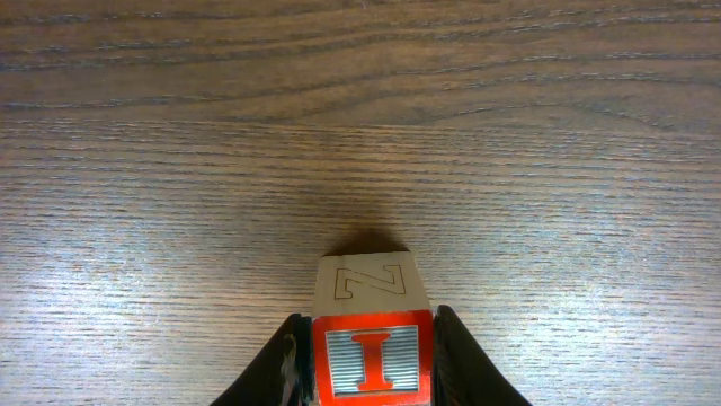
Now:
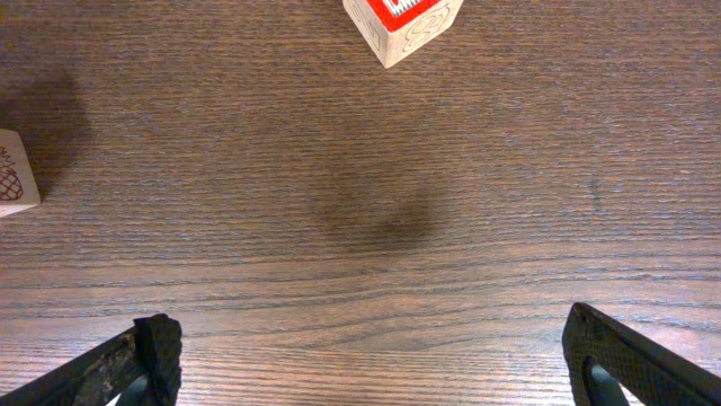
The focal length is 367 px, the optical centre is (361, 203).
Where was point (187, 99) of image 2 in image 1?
out of view
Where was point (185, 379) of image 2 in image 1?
[103, 167]
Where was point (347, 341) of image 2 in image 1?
[324, 111]
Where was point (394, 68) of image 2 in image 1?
out of view
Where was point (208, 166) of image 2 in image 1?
out of view
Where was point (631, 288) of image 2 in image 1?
out of view
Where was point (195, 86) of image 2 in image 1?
out of view
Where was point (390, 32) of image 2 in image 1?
out of view
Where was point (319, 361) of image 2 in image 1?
[286, 140]
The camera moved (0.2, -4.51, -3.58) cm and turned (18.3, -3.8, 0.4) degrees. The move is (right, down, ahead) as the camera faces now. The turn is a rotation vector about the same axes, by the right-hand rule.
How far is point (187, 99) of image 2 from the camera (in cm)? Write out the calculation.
Match in image 1: out of view, so can't triangulate
Estimated depth: about 14.1 cm
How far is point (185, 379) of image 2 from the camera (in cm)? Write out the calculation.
Match in image 1: (103, 167)
Lens distortion: small
With the camera's turn undone = (103, 167) rotated by (-18.3, 3.8, -0.4) degrees = (133, 286)
Disparity in y = 286 - 379 = -93 px
Pixels from centre = 286 - 203 = 83 px
Depth = (focal length * move down - pixels from centre * move ahead) / disparity = (367 * (-4.51) - 83 * (-3.58)) / (-93) = (-1655.17 - (-297.14)) / (-93) = -1358.03 / (-93) = 14.6 cm
